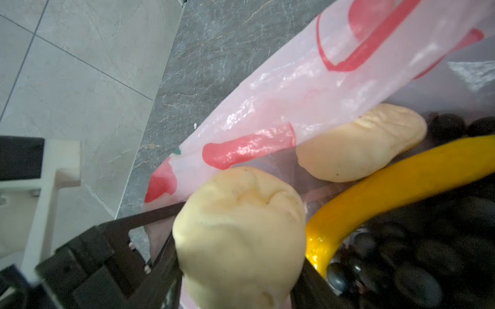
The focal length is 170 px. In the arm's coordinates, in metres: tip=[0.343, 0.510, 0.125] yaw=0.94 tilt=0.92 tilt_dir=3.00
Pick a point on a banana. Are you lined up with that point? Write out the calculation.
Banana: at (402, 176)
Going straight down, the gripper lands at: (234, 253)
Offset right in the picture ≈ 0.092 m
Offset up in the picture ≈ 0.041 m
Picture right, in the arm's axes = (cos(yaw), sin(yaw)) = (cos(0.94), sin(0.94)) = (0.590, 0.808)
Picture up, in the arm's axes = (-sin(yaw), cos(yaw)) = (-0.808, 0.590)
Move = offset right × picture right + offset up × picture up = 0.092 × (0.590, 0.808) + 0.041 × (-0.808, 0.590) = (0.021, 0.099) m
Target = tip + move = (0.343, 0.510) + (0.021, 0.099) = (0.364, 0.609) m
Length of the move = √(0.021² + 0.099²) = 0.101 m
Lined up (within 0.02 m)? 0.101 ≥ 0.02, so no
